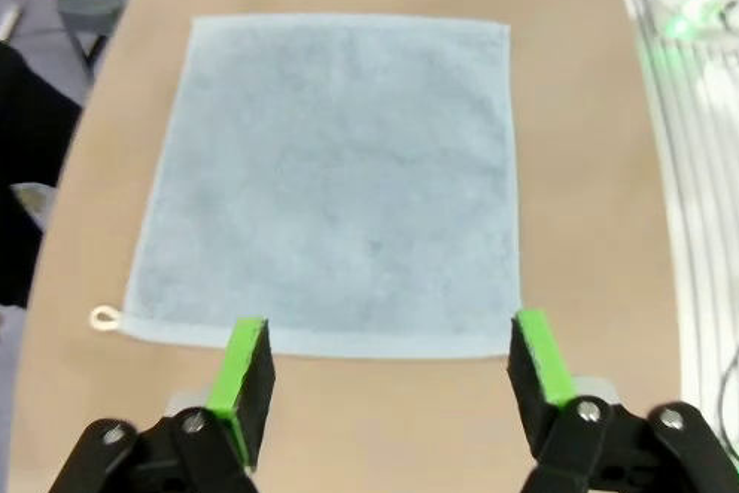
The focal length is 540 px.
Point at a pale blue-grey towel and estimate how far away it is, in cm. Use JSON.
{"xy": [331, 182], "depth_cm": 48.1}
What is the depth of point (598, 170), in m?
0.488
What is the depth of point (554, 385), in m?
0.109
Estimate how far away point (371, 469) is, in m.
0.383
